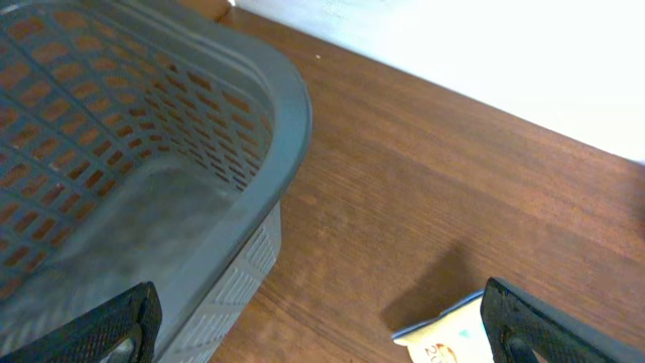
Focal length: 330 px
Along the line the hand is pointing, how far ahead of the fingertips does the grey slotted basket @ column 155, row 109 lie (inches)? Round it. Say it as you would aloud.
Twelve inches
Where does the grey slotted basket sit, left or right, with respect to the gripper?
Left
